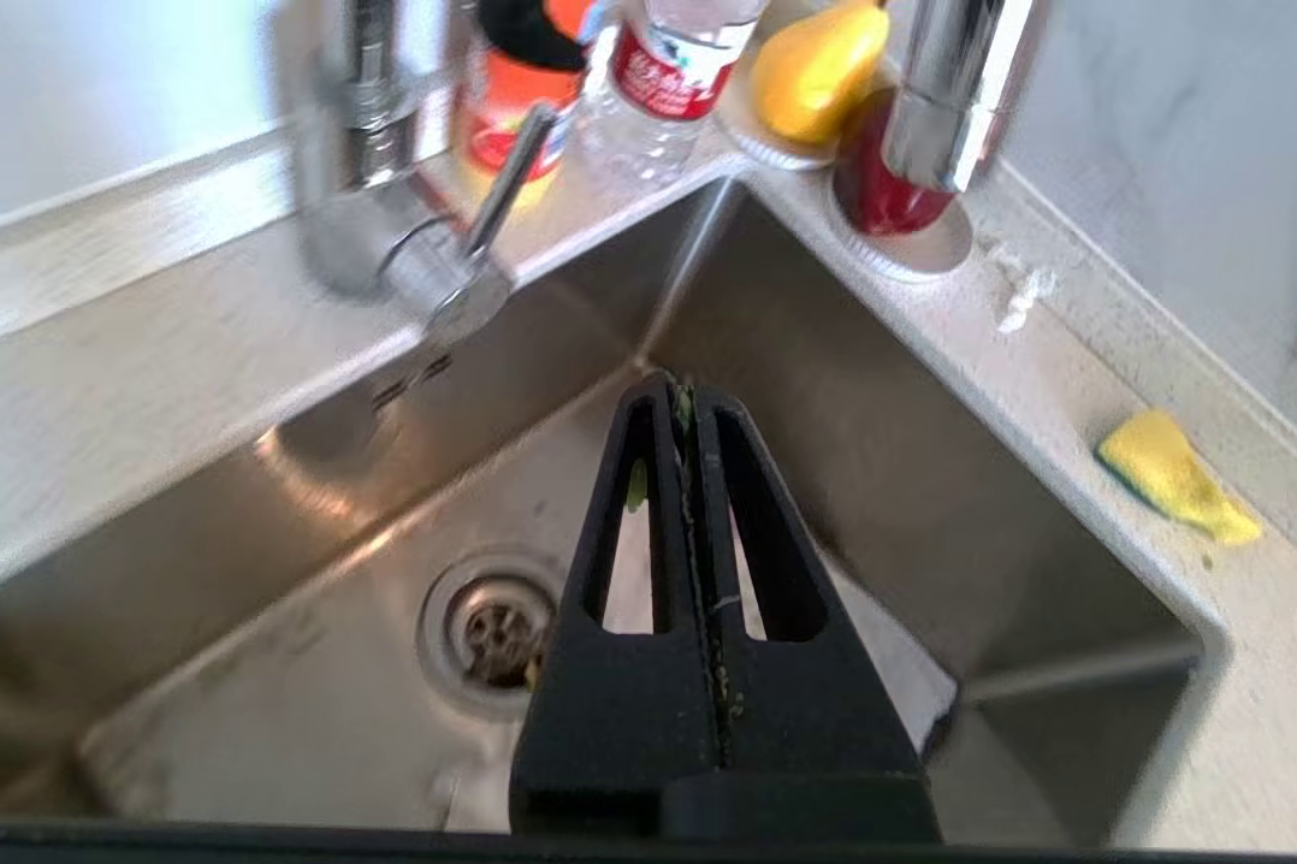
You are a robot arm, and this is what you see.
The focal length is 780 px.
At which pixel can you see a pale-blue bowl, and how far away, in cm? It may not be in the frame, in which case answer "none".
none
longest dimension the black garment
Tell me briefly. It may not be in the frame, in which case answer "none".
none
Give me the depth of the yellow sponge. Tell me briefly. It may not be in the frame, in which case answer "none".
Close to 44.7 centimetres.
